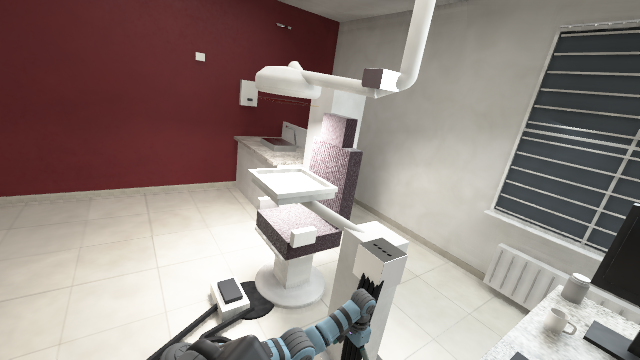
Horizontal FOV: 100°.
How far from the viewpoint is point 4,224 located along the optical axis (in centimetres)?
283.5

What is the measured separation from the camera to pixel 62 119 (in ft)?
10.617

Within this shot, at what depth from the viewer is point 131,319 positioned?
6.574ft

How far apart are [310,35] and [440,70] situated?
2.353 meters

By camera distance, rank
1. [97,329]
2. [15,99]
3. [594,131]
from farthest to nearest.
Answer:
1. [15,99]
2. [594,131]
3. [97,329]

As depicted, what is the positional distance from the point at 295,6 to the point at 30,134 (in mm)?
3895

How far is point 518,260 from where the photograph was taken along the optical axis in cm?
267.9

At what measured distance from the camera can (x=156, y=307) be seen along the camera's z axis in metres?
2.135

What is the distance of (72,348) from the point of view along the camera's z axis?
1.746m

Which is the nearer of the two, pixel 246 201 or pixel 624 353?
pixel 624 353

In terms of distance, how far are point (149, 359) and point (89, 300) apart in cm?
85.1

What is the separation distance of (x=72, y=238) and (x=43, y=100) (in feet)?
5.455

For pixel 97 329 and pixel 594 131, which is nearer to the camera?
pixel 97 329

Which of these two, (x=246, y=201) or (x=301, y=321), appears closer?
(x=301, y=321)

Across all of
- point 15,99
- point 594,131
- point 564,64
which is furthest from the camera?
point 15,99

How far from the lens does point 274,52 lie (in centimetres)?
437.7

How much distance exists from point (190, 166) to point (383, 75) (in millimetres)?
3547

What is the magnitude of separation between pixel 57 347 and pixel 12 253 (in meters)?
1.385

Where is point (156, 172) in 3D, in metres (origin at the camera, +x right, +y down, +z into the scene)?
(-2.419, -0.111, 3.999)

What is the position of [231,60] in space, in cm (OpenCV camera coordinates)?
(-132.9, -179.4, 405.9)

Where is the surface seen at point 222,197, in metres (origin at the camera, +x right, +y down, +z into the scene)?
(-1.530, 0.275, 4.241)

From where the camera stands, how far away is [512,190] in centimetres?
282.1

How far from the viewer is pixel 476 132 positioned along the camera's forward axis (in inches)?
121.35
